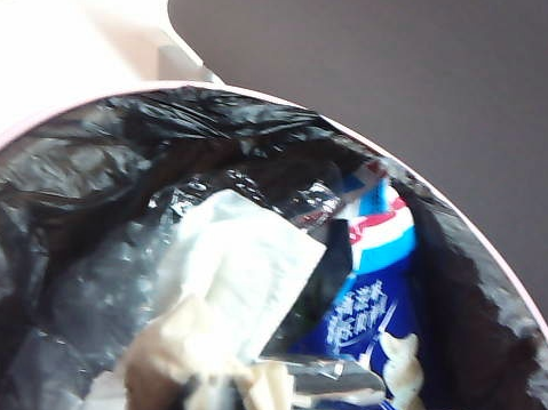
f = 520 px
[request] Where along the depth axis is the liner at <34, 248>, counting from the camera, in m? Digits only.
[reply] 0.182
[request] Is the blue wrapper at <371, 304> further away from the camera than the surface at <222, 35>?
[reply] no
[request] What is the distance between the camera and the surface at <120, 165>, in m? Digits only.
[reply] 0.208
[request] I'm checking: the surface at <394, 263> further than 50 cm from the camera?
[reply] no
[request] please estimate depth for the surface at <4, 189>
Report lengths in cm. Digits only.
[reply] 17.4
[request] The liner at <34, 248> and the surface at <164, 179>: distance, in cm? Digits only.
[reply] 6.5
